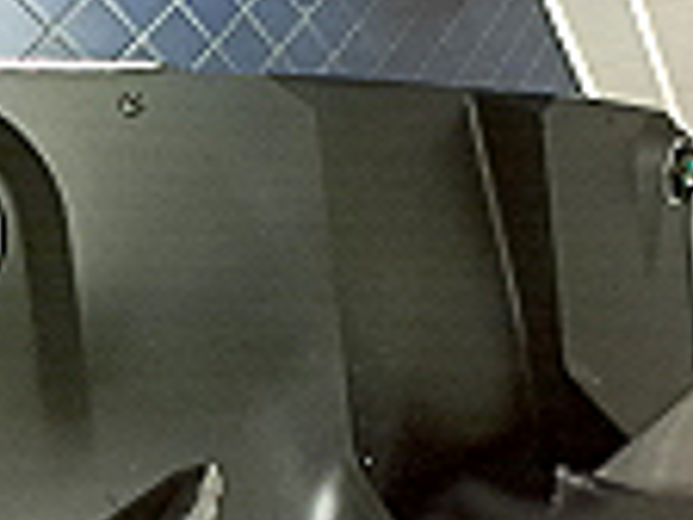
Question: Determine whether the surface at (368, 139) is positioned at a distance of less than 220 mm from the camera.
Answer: no

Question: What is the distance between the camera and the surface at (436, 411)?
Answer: 354 mm

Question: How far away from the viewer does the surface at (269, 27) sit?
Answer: 557 mm

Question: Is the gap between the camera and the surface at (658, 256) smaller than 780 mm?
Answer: yes

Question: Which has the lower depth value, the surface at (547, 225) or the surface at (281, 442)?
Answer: the surface at (281, 442)

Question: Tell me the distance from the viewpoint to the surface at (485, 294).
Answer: 400 mm

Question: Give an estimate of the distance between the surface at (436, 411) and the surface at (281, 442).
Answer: 136 mm

